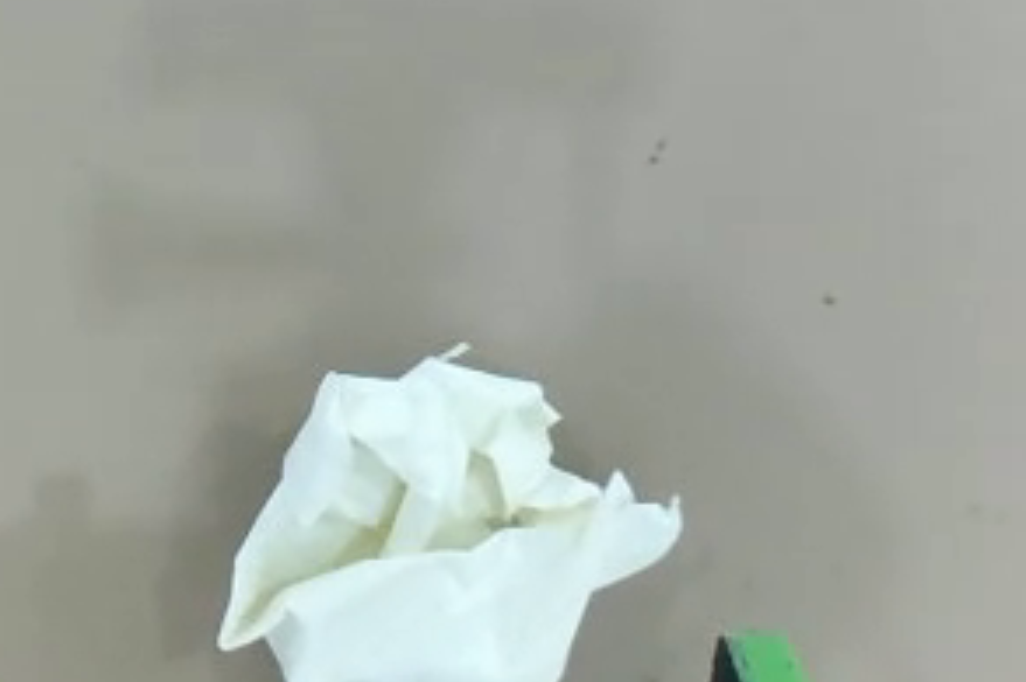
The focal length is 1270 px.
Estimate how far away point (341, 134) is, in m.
0.198
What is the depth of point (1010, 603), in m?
0.201
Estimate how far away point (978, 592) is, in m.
0.201
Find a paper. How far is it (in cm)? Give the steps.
Position in the image: (425, 561)
Endpoints: (288, 452), (562, 669)
Size in pixels = √((562 − 288)² + (669 − 452)²) = 350 px
Actual size ≈ 5.2 cm
Depth = focal length × actual size ÷ size in pixels = 1270 × 5.2 ÷ 350 = 18.9 cm
